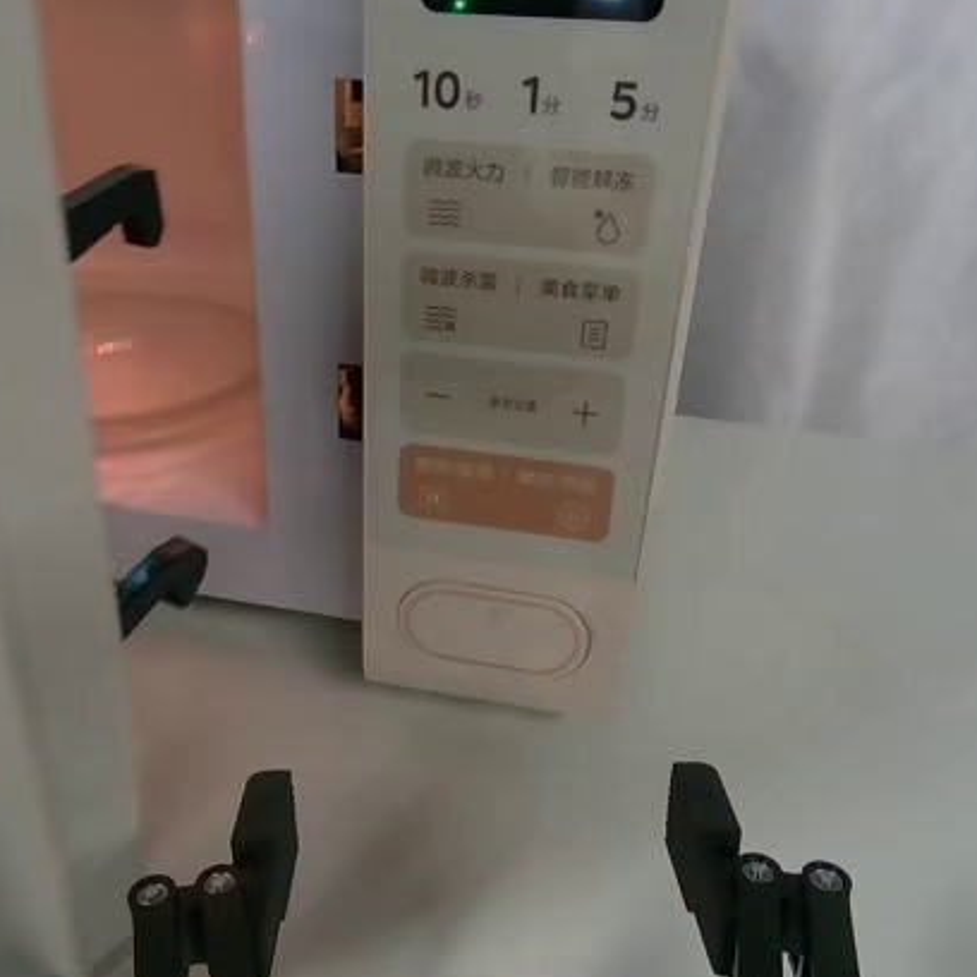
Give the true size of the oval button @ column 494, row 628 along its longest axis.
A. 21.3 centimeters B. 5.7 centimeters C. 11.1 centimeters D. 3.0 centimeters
B
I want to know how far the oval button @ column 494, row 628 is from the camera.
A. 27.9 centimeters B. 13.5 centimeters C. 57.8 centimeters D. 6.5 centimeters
A
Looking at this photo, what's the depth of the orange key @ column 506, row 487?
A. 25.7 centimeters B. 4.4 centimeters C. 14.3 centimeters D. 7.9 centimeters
A
